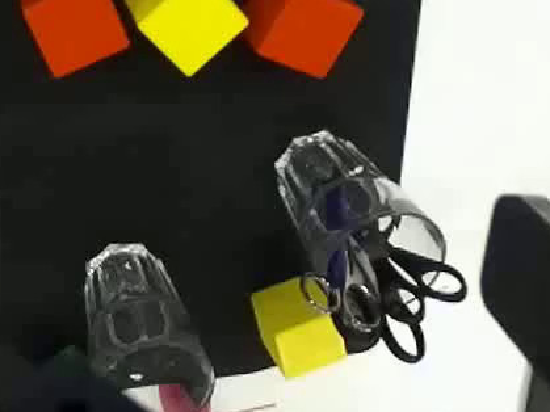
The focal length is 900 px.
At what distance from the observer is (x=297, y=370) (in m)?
0.708

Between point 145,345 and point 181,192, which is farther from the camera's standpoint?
point 181,192

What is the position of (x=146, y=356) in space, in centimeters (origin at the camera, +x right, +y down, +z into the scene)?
(-8.0, 9.3, 56.3)

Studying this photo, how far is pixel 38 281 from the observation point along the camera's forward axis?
0.657 metres

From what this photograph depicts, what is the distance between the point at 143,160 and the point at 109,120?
4.2 centimetres

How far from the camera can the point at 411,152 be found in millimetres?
698

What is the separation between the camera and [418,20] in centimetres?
63.7

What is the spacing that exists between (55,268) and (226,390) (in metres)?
0.199

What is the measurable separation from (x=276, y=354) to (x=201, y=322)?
0.207ft

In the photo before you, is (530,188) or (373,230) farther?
(530,188)

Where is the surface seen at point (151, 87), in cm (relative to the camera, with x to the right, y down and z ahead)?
(-8.2, -7.9, 59.8)

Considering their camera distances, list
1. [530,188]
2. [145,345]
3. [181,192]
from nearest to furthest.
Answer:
[145,345]
[181,192]
[530,188]

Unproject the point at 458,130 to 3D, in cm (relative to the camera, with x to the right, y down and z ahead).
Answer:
(12.9, -5.7, 69.9)

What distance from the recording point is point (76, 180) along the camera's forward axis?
0.620m

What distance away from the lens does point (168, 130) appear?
62.0 centimetres

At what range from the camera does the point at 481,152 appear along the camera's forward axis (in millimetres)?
718

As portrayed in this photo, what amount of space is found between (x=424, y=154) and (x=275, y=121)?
4.83 inches

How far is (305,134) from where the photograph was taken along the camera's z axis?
0.659m

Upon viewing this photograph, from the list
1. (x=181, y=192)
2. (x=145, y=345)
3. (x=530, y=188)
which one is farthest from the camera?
(x=530, y=188)

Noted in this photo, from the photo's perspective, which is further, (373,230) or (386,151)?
(386,151)

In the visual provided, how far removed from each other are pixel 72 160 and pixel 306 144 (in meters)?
0.167

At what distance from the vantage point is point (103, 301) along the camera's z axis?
621 mm

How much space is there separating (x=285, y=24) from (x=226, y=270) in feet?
0.752
